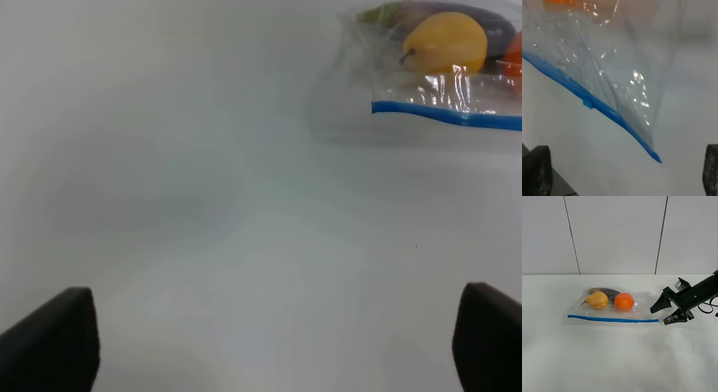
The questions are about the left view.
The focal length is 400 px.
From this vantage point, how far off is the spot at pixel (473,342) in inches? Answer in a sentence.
I'd say 3.7 inches.
